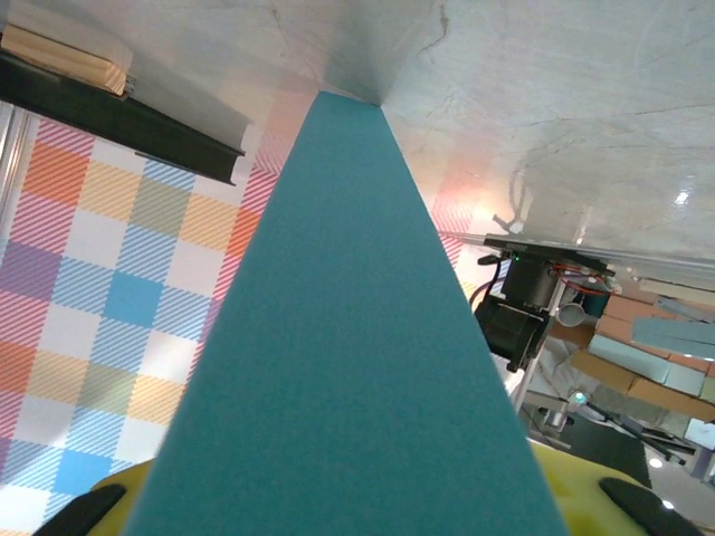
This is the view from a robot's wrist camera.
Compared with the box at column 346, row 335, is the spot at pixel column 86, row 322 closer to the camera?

no

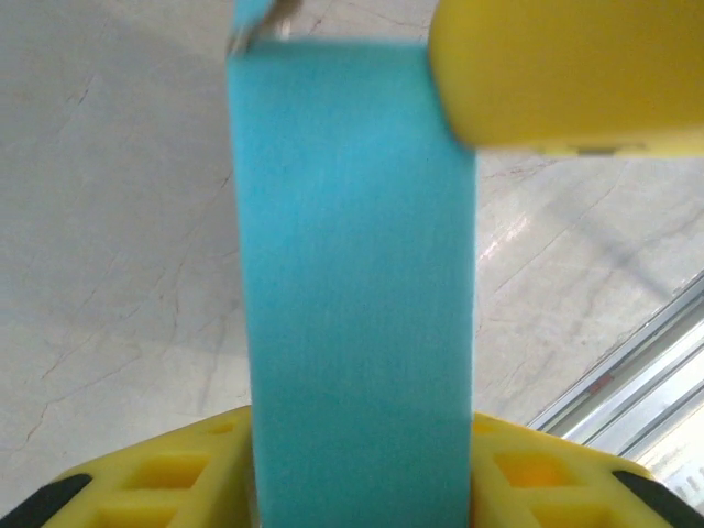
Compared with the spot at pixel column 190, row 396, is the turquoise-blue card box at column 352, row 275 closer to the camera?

yes

